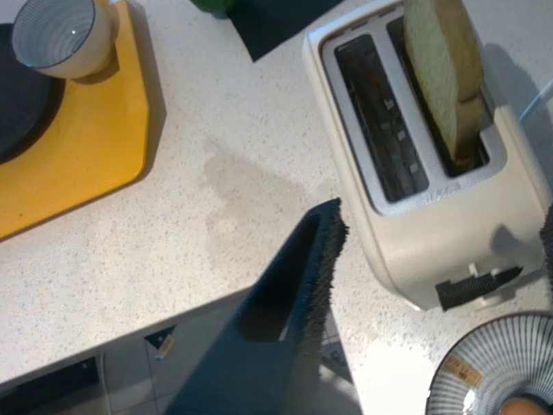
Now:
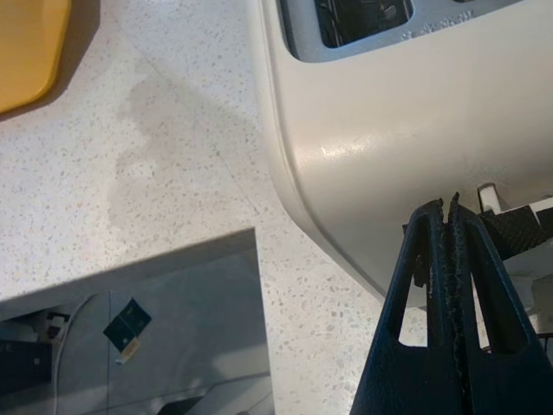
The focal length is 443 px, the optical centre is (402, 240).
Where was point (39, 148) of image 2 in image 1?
[143, 215]
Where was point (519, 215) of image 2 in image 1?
[486, 277]
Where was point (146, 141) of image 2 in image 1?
[225, 204]
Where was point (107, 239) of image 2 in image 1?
[212, 278]
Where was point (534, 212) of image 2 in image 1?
[493, 275]
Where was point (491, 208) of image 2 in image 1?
[473, 274]
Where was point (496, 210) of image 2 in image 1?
[476, 275]
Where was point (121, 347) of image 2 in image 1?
[157, 345]
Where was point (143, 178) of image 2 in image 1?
[229, 232]
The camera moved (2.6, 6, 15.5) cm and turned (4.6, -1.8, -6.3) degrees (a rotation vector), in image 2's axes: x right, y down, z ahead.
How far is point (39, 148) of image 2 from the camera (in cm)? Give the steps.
Match in image 1: (143, 215)
Lens distortion: small
With the camera's turn undone = (143, 215) rotated by (-4.6, 1.8, 6.3) degrees = (165, 224)
Disparity in x = 165 - 39 = 126 px
Pixels from centre = 165 - 402 = -237 px
Depth = (focal length * move right - pixels from centre * move ahead) / disparity = (443 * 2.6 - (-237) * 15.5) / 126 = (1151.8 - (-3673.5)) / 126 = 4825.3 / 126 = 38.3 cm
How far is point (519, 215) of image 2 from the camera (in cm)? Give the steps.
Match in image 1: (486, 277)
Lens distortion: small
With the camera's turn undone = (486, 277) rotated by (-4.6, 1.8, 6.3) degrees = (495, 323)
Disparity in y = 323 - 215 = 108 px
Pixels from centre = 323 - 240 = 83 px
Depth = (focal length * move down - pixels from centre * move ahead) / disparity = (443 * 6 - 83 * 15.5) / 108 = (2658 - 1286.5) / 108 = 1371.5 / 108 = 12.7 cm
